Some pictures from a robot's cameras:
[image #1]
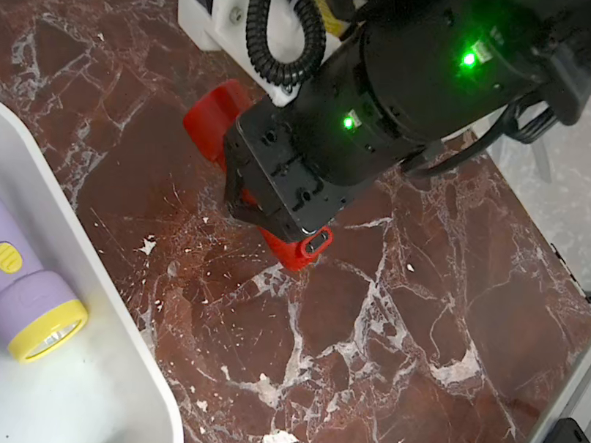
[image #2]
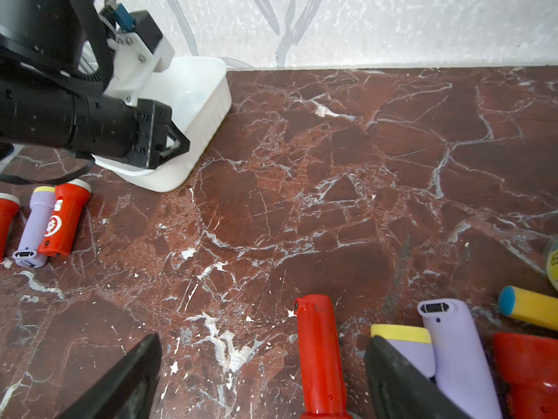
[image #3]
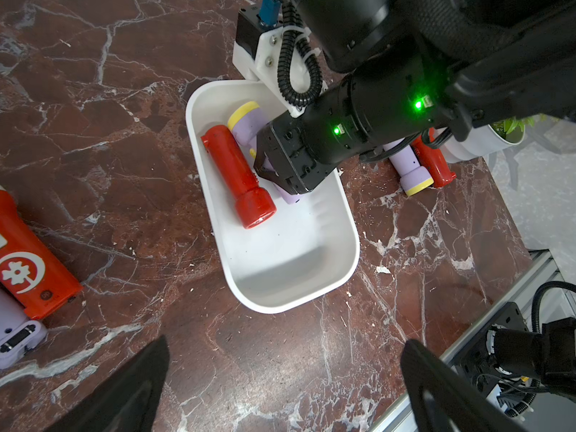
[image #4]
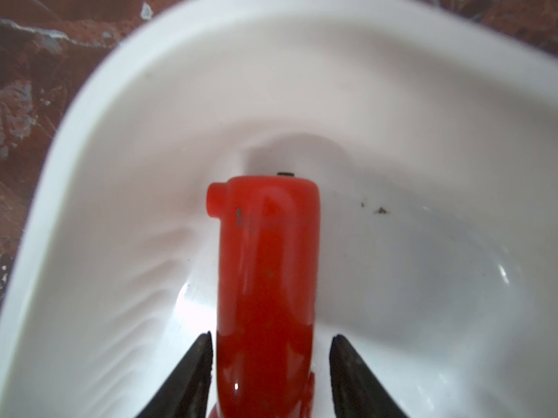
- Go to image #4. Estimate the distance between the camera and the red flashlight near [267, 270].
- 7.2 cm
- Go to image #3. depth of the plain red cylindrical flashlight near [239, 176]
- 28.3 cm
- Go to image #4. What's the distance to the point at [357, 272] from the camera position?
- 10.7 cm
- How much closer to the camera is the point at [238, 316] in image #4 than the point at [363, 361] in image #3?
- 25.9 cm
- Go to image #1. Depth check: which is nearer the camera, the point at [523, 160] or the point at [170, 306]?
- The point at [170, 306]
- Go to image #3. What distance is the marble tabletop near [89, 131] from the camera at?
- 26.7 cm
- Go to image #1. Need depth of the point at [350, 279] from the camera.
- 42.4 cm
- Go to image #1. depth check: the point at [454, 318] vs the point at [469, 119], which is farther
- The point at [454, 318]
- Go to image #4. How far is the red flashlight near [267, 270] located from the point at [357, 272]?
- 5.3 cm
